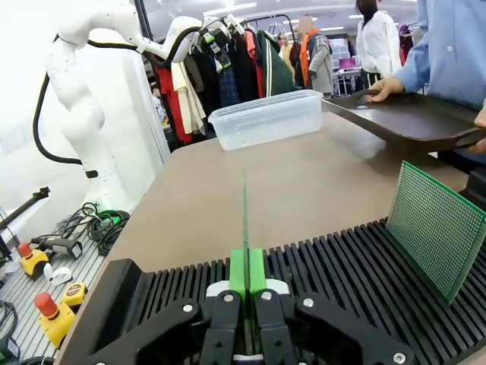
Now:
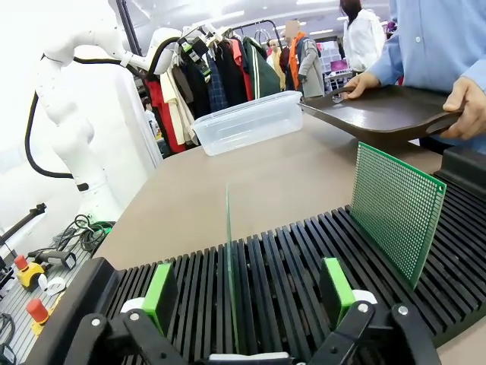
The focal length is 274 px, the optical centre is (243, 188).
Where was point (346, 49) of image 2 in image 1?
[359, 49]
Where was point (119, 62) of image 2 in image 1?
[135, 48]
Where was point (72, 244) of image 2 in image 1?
[78, 232]
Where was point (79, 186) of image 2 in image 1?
[87, 173]
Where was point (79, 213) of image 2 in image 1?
[86, 200]
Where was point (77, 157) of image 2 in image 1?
[87, 143]
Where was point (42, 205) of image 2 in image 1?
[46, 189]
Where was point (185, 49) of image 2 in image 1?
[207, 40]
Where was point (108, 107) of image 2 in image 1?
[117, 92]
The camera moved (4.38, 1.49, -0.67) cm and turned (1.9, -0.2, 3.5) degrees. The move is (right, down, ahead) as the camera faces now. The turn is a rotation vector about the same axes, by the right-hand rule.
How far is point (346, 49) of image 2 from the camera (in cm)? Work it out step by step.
In image 1: (359, 49)
Lens distortion: too large to triangulate
Depth by eye ≈ 216.7 cm
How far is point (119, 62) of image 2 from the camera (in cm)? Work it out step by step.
In image 1: (135, 48)
Lens distortion: too large to triangulate
Depth by eye ≈ 86.5 cm
